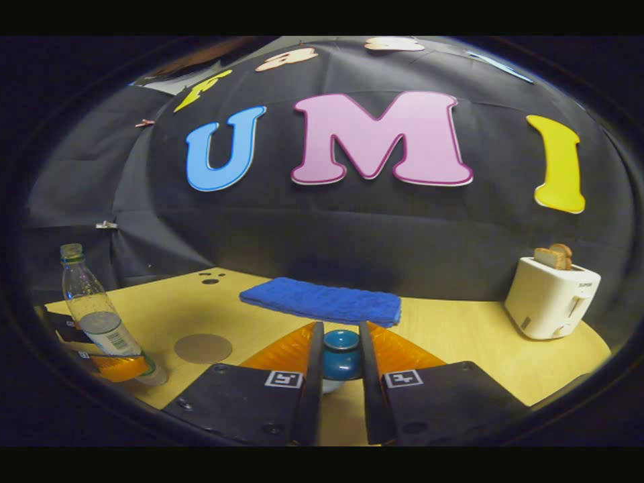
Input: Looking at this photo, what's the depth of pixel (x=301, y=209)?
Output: 459mm
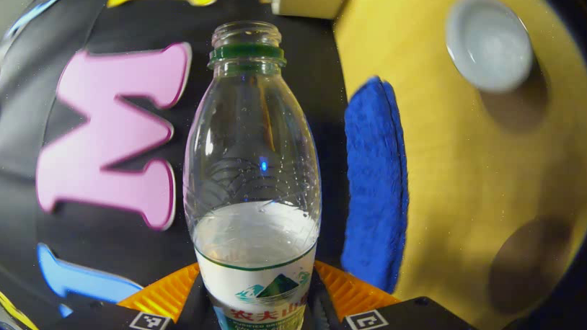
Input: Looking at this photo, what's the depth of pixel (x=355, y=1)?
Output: 379mm
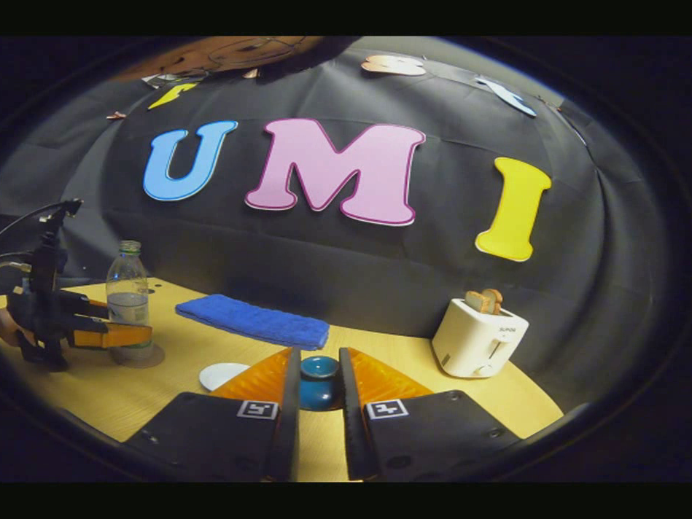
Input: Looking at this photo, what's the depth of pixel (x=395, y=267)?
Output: 476mm
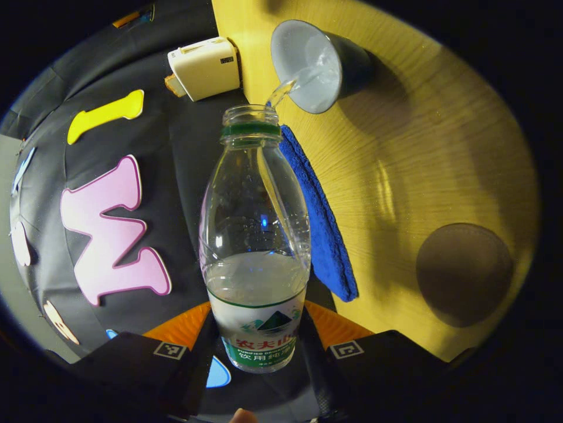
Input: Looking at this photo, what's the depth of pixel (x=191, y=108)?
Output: 414mm
